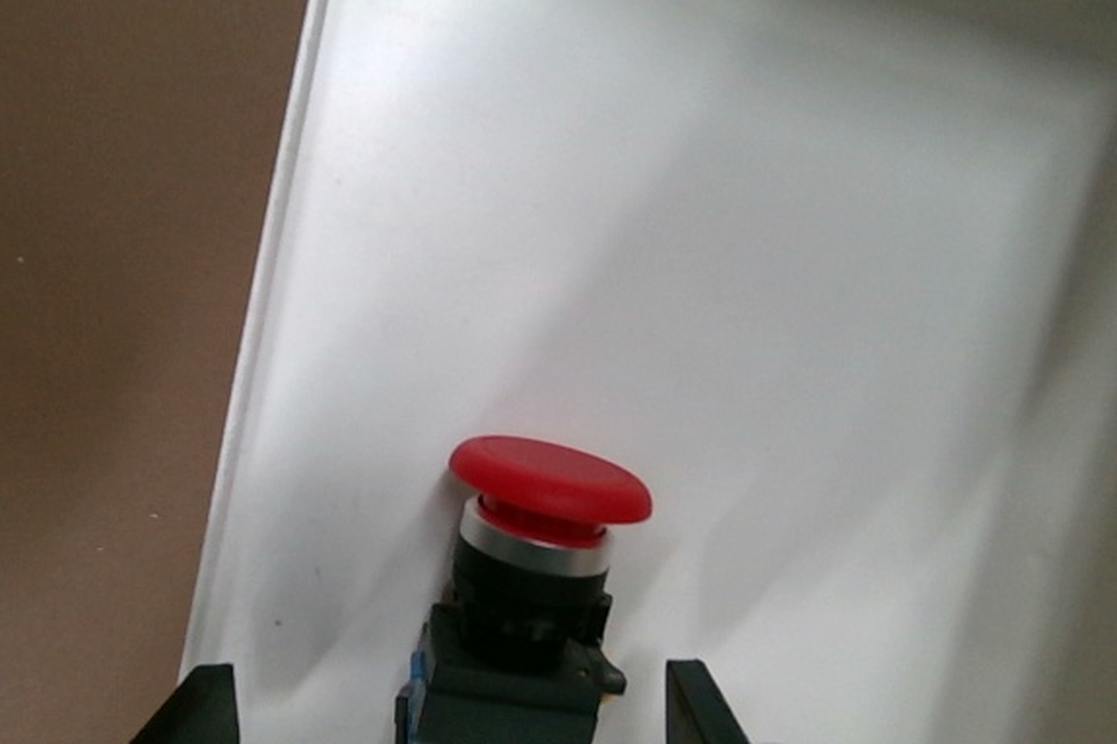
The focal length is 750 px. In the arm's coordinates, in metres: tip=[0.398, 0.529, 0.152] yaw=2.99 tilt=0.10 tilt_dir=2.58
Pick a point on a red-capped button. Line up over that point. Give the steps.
Red-capped button: pixel (527, 661)
Where the gripper would land: (450, 676)
Error right in the image ≈ 0.013 m
Error up in the image ≈ 0.016 m
Image right, in the arm's axes = (cos(yaw), sin(yaw)) = (cos(2.99), sin(2.99)) = (-0.989, 0.151)
Image up, in the arm's axes = (-sin(yaw), cos(yaw)) = (-0.151, -0.989)
Move = error right × image right + error up × image up = 0.013 × (-0.989, 0.151) + 0.016 × (-0.151, -0.989) = (-0.015, -0.014) m
Goal = tip + move = (0.398, 0.529) + (-0.015, -0.014) = (0.383, 0.515) m
Length of the move = √((-0.015)² + (-0.014)²) = 0.021 m
Lined up to begin with (within 0.02 m)? 0.021 ≥ 0.02, so no
